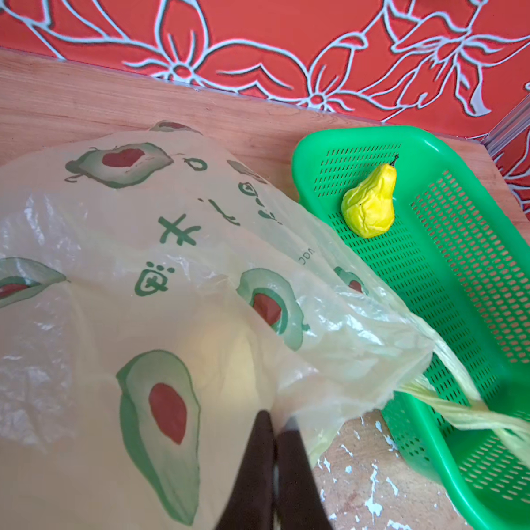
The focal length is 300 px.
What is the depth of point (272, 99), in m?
0.510
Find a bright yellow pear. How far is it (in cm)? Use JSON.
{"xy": [367, 201], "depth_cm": 37.1}
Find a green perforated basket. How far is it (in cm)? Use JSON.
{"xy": [453, 256], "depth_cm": 41.8}
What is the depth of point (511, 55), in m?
0.518
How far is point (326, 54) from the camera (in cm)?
46.5
